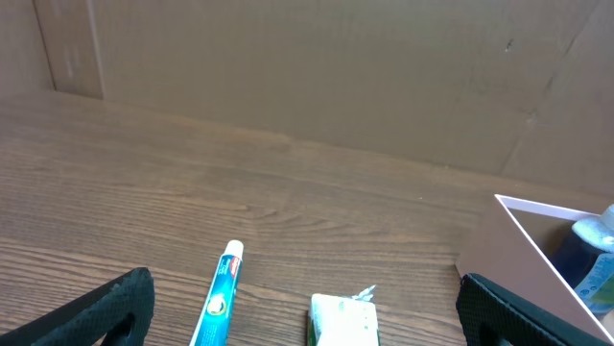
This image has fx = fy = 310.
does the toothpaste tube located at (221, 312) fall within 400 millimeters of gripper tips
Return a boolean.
True
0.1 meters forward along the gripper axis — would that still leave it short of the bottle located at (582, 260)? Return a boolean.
True
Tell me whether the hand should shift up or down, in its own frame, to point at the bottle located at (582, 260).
Down
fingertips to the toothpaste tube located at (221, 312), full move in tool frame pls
Left: 69 millimeters, then down: 137 millimeters, then forward: 103 millimeters
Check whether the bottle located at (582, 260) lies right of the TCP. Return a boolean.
True
